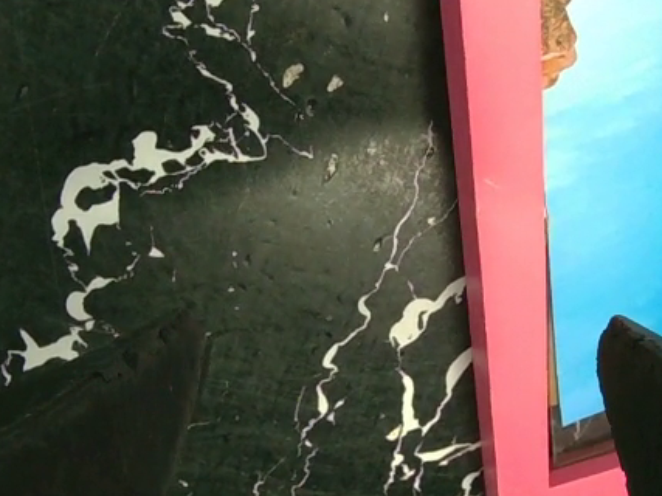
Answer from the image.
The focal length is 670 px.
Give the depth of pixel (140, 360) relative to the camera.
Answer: Maybe 12.1 cm.
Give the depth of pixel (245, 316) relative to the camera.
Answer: Maybe 21.5 cm.
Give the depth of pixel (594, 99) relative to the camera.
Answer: Maybe 19.2 cm.
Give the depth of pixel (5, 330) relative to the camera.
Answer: Maybe 20.6 cm.
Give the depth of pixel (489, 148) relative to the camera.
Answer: Maybe 18.1 cm.
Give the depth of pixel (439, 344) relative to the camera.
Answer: Maybe 23.2 cm.
